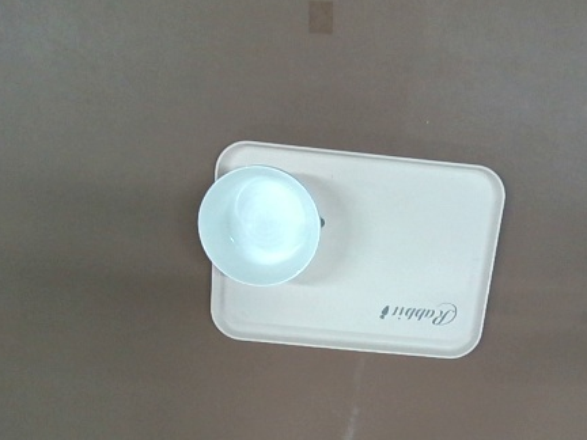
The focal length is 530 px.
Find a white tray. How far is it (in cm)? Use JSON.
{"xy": [397, 279], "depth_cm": 58.9}
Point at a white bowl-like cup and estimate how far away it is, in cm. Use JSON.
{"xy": [258, 224], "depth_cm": 55.4}
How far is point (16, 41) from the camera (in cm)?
51.9
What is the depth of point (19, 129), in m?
0.541
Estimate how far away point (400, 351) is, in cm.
61.1
